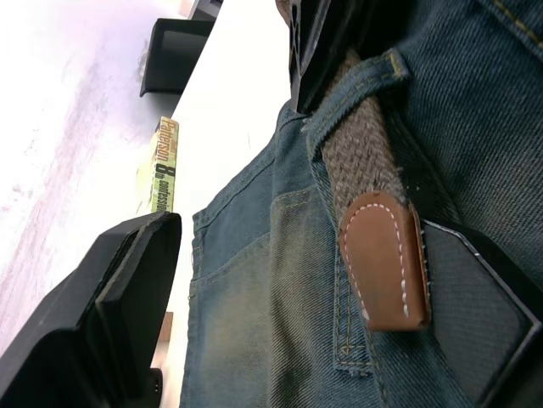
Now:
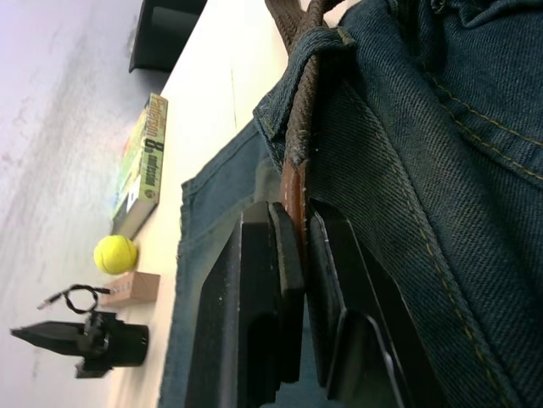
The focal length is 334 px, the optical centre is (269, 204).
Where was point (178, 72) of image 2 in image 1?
[188, 95]
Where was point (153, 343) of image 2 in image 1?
[166, 393]
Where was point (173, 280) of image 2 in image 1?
[186, 324]
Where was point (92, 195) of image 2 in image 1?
[104, 223]
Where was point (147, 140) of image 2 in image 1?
[158, 165]
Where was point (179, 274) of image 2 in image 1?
[192, 318]
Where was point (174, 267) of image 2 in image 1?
[187, 309]
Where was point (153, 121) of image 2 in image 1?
[163, 146]
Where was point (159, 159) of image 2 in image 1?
[171, 184]
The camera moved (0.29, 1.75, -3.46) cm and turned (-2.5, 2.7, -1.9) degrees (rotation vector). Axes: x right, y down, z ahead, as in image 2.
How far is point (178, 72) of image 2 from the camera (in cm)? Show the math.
Same point in image 1: (188, 95)
Lens distortion: small
With the camera's turn undone = (188, 95) rotated by (2.5, -2.7, 1.9) degrees = (174, 74)
Shift in x = 174 - 178 = -4 px, too small to triangulate
Estimated depth ≈ 66.1 cm
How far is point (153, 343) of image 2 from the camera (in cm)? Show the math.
Same point in image 1: (166, 393)
Lens distortion: small
With the camera's turn undone = (166, 393) rotated by (2.5, -2.7, 1.9) degrees = (145, 373)
Shift in y = 373 - 343 = 30 px
Pixels from centre = 373 - 204 = 169 px
Depth = (focal length × move down - pixels from centre × move ahead) / shift = (334 × 1.75 - 169 × (-3.46)) / 30 = (584.5 - (-584.74)) / 30 = 1169.24 / 30 = 39.0 cm
